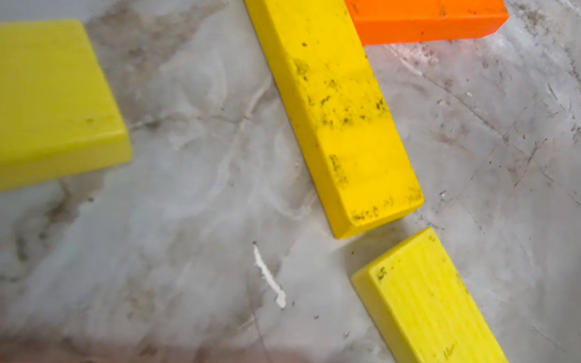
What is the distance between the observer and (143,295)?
102 mm

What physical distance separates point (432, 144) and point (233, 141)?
0.248 ft

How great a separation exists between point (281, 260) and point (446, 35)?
119mm

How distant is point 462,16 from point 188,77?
111mm

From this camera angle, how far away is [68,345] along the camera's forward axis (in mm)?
95

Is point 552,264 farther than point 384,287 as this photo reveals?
Yes

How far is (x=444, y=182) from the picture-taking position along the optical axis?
0.14 meters

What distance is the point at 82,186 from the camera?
10.8 cm

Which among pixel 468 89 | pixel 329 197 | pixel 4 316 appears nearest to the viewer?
pixel 4 316

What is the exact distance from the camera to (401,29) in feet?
0.49

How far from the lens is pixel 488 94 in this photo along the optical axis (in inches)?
6.57

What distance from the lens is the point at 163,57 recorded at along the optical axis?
127 millimetres

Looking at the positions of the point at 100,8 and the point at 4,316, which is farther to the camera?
the point at 100,8

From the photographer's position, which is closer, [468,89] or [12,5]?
[12,5]

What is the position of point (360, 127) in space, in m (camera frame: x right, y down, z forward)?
(0.023, -0.016, 0.121)

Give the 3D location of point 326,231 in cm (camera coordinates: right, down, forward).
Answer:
(1.2, 1.5, 12.0)

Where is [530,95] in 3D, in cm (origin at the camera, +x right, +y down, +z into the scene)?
(12.2, -4.2, 17.8)

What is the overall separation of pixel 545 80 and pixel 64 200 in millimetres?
211

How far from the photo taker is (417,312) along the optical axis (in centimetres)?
10.3

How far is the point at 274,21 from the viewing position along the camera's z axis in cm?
12.5

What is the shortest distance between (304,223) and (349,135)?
2.9 cm

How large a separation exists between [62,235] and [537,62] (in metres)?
0.22

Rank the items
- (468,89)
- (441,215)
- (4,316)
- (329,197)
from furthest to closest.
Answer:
(468,89) → (441,215) → (329,197) → (4,316)
